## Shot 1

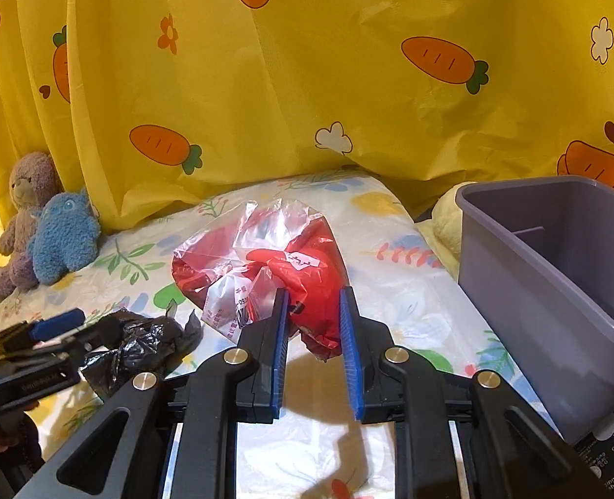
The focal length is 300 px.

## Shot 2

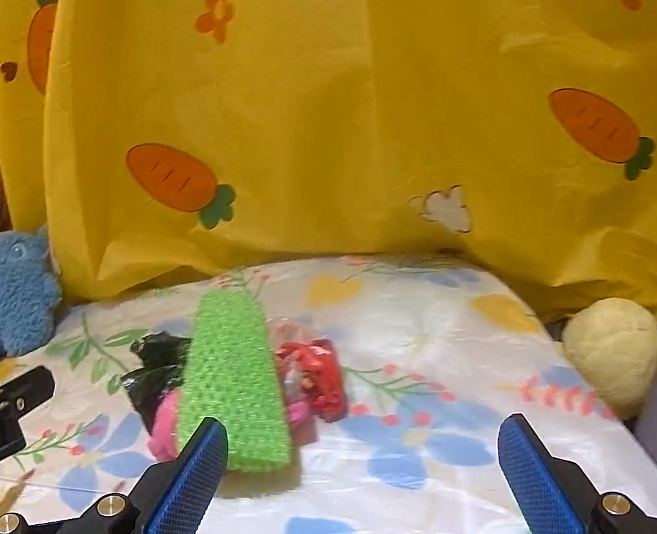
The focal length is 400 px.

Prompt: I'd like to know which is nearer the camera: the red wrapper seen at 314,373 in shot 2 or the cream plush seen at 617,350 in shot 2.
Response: The red wrapper

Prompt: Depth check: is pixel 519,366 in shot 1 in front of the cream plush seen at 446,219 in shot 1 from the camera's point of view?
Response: Yes

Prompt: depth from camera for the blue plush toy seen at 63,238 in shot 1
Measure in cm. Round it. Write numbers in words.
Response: Forty-seven centimetres

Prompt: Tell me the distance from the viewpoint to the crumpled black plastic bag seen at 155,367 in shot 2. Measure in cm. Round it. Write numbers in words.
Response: Twenty-nine centimetres

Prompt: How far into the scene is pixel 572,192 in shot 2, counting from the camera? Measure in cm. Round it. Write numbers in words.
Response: Forty-five centimetres

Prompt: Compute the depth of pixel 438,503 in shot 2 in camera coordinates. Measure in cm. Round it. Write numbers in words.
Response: Nineteen centimetres

